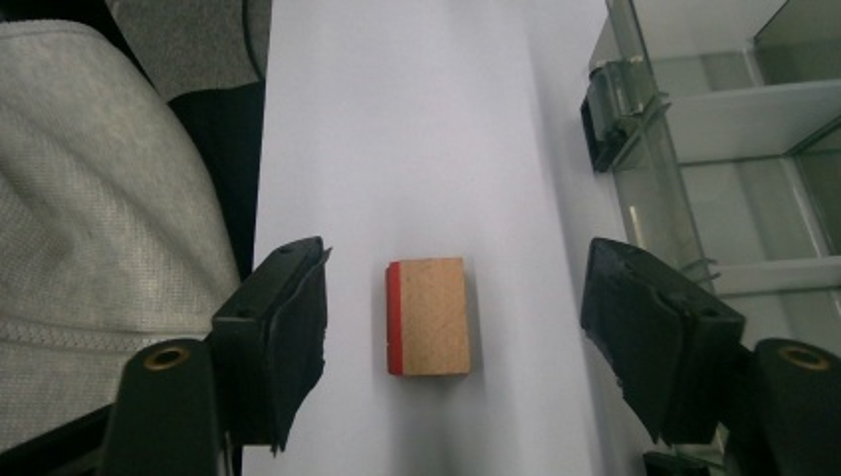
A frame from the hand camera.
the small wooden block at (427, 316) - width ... 2.4cm
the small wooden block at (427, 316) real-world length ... 3.5cm
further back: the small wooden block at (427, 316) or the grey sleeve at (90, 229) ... the grey sleeve
